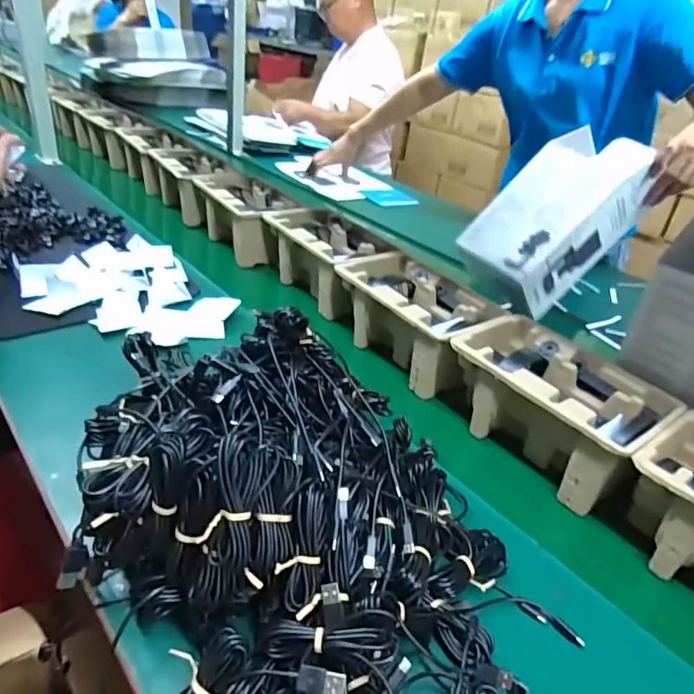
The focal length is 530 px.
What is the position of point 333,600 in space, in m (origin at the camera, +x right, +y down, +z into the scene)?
(-0.010, 0.181, 0.376)

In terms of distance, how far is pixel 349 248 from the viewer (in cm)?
90.0

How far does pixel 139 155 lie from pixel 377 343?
2.638 feet

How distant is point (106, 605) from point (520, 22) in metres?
1.289

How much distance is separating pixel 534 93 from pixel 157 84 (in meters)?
1.602

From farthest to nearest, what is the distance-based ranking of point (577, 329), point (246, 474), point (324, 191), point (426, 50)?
point (426, 50) → point (324, 191) → point (577, 329) → point (246, 474)

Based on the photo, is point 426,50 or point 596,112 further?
point 426,50

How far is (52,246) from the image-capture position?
931mm

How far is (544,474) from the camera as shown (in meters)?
0.603

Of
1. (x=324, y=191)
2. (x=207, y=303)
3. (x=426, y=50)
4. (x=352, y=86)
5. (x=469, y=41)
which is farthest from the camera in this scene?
(x=426, y=50)

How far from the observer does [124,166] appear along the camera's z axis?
137.2 cm

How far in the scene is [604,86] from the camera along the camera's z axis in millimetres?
1043

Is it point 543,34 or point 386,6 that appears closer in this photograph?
point 543,34

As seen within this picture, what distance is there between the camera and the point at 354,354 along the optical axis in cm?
79.6

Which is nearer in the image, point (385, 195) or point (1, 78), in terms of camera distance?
point (385, 195)

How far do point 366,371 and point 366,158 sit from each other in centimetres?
155.2

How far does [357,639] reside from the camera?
14.01 inches

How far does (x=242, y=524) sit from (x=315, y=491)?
66 mm

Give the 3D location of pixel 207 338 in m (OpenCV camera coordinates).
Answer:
(-0.199, -0.012, 0.749)

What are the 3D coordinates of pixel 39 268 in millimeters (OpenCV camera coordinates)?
(-453, -116, 777)

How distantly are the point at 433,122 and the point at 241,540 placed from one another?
7.123 feet

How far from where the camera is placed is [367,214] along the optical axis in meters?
1.351

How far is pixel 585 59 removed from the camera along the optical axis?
1.046 meters
